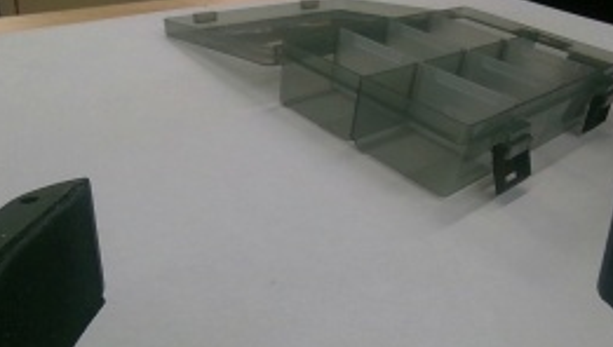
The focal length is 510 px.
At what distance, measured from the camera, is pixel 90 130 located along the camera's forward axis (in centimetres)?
26.9

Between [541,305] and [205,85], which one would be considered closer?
[541,305]

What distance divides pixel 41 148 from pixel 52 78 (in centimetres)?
8.7

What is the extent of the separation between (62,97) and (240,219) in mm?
153

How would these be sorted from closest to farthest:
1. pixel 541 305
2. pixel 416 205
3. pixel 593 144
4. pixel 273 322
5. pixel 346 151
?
1. pixel 273 322
2. pixel 541 305
3. pixel 416 205
4. pixel 346 151
5. pixel 593 144

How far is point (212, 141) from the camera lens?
272mm

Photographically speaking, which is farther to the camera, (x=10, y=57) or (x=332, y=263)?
(x=10, y=57)

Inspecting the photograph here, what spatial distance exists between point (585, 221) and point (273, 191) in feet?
0.501

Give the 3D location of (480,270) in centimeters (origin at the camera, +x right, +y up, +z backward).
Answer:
(7.1, -4.0, -21.0)

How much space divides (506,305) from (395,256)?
0.150 feet

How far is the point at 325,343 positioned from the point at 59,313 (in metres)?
0.108

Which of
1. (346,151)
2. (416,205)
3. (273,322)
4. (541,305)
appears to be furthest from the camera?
(346,151)

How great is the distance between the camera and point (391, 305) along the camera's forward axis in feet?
0.613

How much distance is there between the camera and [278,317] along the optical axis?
0.176m

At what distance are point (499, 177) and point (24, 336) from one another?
0.730 ft

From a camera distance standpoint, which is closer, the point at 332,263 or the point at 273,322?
the point at 273,322

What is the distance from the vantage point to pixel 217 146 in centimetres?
27.0

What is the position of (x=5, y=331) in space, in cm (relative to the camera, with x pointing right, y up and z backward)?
(-3.8, -2.0, -6.3)

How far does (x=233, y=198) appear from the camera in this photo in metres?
0.233

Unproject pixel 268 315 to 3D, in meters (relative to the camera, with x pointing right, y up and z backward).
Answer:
(-0.013, -0.050, -0.177)

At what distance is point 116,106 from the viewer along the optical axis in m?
0.294

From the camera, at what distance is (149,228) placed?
208mm

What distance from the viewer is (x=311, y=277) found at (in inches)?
7.66
